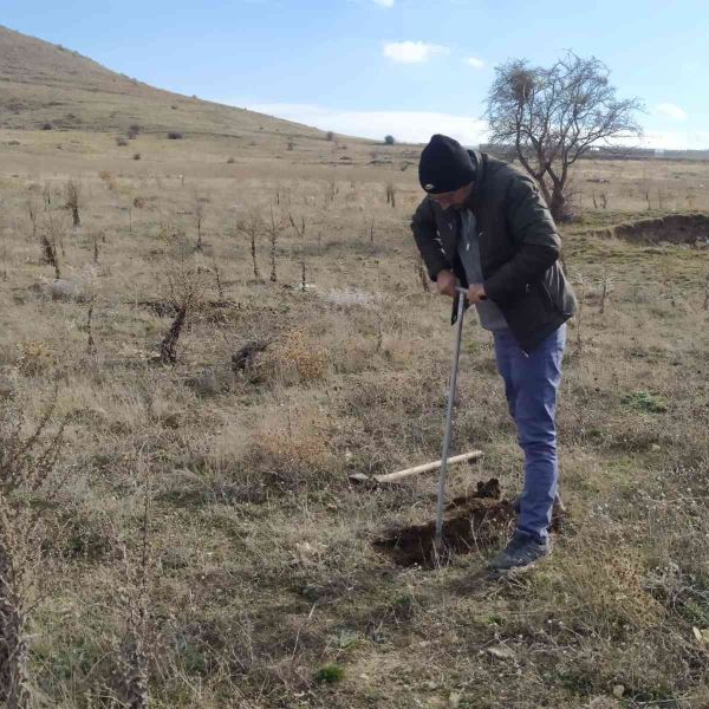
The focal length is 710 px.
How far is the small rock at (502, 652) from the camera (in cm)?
281.8
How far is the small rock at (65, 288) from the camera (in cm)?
926.6
